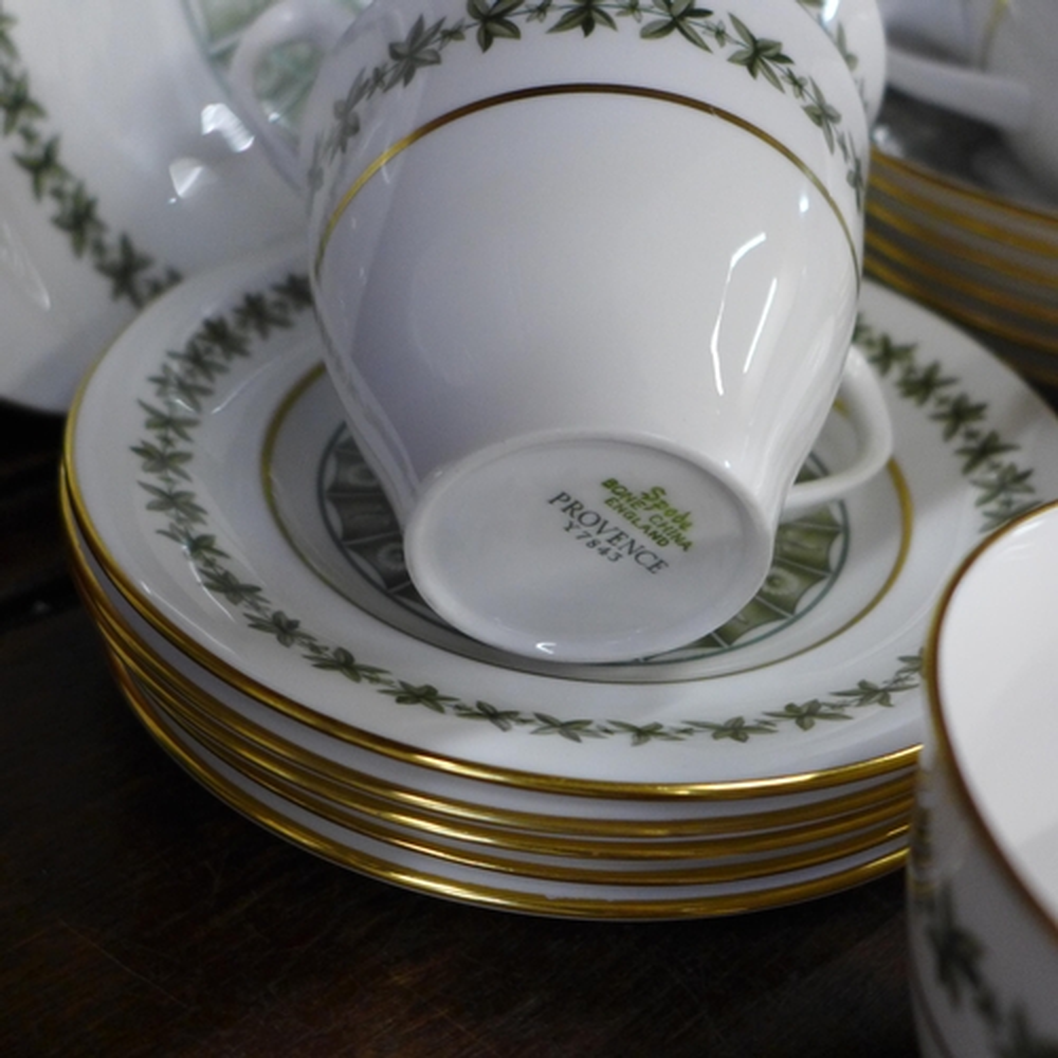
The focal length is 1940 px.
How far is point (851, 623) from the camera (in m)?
0.254
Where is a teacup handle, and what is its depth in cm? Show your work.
Position in the image: (868, 439)
Opposite edges: (803, 513), (877, 375)
Size in pixels = √((877 − 803)² + (513 − 375)²) = 157 px
Physical size ≈ 2.2 cm
Distance = focal length × physical size ÷ size in pixels = 1940 × 2.2 ÷ 157 = 27.2 cm
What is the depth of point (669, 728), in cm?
22.9
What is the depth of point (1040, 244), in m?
0.302
